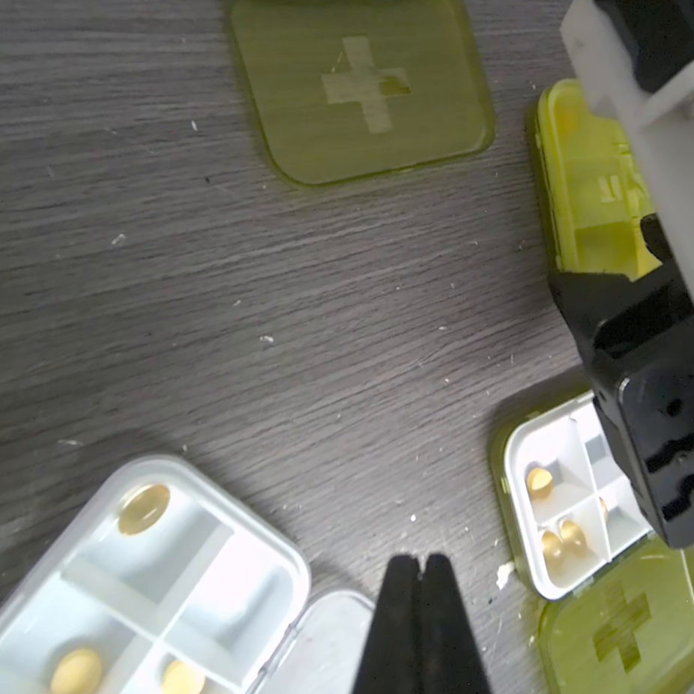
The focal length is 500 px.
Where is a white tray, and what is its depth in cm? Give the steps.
Pixel: (557, 441)
Edge pixels: (529, 420), (597, 570)
Size in the image = √((597 - 529)² + (570 - 420)²) = 165 px
Actual size ≈ 6.9 cm
Distance = focal length × actual size / size in the image = 500 × 6.9 / 165 = 20.9 cm
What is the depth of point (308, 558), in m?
0.17
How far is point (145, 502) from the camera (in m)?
0.14
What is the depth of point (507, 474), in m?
0.20
